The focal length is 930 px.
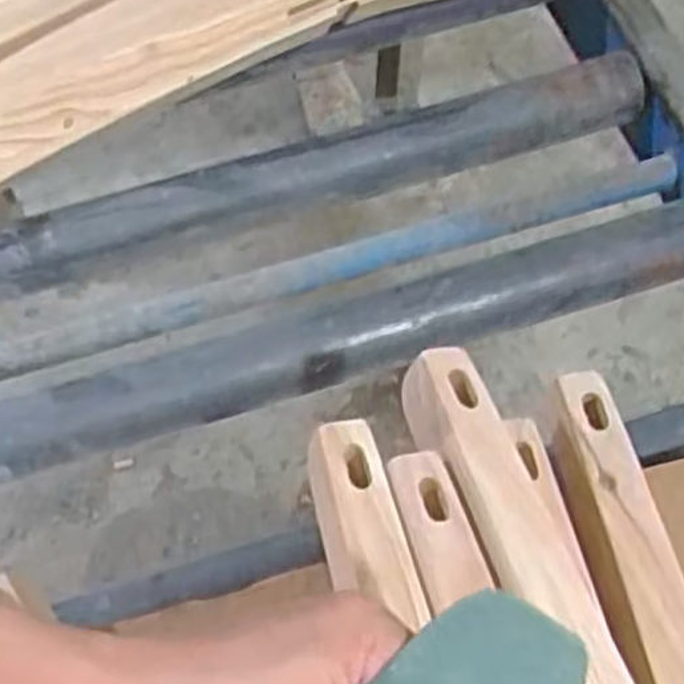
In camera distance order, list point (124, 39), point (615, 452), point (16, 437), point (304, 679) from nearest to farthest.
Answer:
point (304, 679) → point (615, 452) → point (16, 437) → point (124, 39)

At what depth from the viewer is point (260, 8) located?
680 mm

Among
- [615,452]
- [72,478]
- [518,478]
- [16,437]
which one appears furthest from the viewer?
[72,478]

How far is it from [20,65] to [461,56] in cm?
95.7

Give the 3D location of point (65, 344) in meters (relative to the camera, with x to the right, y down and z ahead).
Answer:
(-0.200, 0.002, 0.667)

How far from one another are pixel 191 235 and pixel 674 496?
1.243ft

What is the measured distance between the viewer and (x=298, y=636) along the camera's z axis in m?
0.28

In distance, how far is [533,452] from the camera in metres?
0.49

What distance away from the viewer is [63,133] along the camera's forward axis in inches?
26.05

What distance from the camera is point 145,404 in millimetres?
617

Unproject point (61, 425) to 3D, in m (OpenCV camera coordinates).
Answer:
(-0.186, 0.055, 0.607)

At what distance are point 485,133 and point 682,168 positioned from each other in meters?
0.15

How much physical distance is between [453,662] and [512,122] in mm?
495

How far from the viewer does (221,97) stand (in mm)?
1564

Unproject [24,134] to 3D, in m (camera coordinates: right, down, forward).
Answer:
(-0.223, -0.145, 0.652)

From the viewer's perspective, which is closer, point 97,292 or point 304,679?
point 304,679

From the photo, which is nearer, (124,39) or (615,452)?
(615,452)

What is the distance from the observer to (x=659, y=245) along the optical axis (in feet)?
2.12

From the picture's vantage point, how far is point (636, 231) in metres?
0.65

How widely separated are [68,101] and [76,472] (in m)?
0.78

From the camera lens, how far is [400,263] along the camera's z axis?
2.293 ft

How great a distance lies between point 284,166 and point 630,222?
0.25m

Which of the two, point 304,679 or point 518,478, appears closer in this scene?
point 304,679
